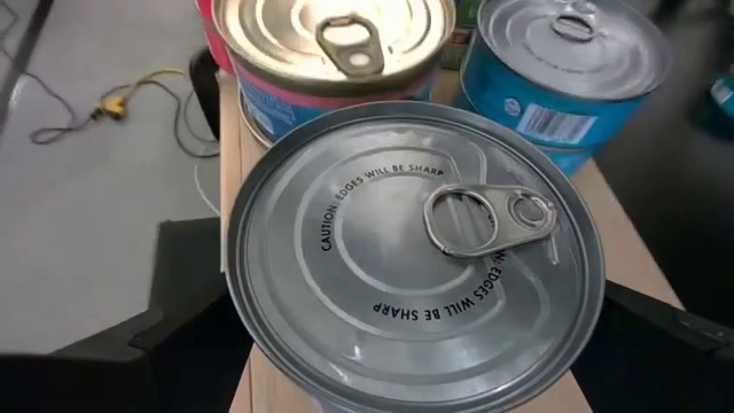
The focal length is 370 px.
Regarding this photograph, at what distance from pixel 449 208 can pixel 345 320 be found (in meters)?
0.034

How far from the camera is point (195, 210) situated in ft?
4.097

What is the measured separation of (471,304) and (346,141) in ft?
0.165

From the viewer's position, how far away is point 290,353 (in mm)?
69

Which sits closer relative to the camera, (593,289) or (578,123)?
(593,289)

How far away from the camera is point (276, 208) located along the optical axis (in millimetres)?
87

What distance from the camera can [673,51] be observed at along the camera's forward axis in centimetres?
51.3

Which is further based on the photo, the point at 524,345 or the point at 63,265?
the point at 63,265

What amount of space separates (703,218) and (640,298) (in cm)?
41.3

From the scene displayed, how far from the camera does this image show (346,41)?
4.88 inches

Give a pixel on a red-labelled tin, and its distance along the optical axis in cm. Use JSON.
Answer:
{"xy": [333, 46], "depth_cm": 12.1}

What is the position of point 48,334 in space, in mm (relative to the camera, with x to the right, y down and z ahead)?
(-901, 347, 1029)

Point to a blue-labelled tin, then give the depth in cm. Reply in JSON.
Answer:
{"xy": [568, 69], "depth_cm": 15.5}

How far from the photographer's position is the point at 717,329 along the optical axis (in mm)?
65

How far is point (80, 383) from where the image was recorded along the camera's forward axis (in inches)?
1.80

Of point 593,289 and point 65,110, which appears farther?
point 65,110

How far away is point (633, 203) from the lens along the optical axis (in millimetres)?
381

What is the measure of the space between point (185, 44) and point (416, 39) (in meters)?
1.902

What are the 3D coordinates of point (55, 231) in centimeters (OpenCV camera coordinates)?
(-101.8, 6.7, 118.8)
